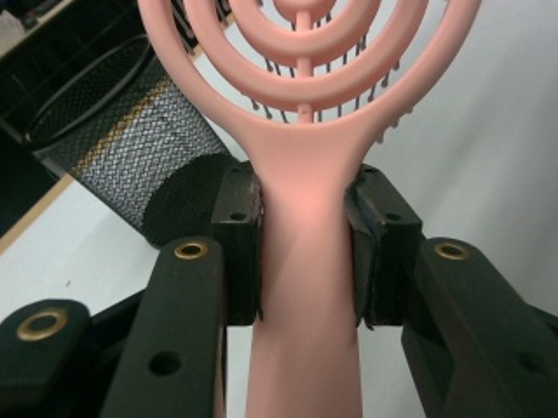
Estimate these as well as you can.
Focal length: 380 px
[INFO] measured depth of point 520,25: 0.223 metres
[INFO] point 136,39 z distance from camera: 0.215 metres
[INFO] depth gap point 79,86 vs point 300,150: 0.140 metres
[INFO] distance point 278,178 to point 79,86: 0.195 metres
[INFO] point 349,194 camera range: 0.082 metres
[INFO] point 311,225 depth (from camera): 0.081 metres
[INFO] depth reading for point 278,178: 0.084 metres
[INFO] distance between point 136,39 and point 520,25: 0.225 metres
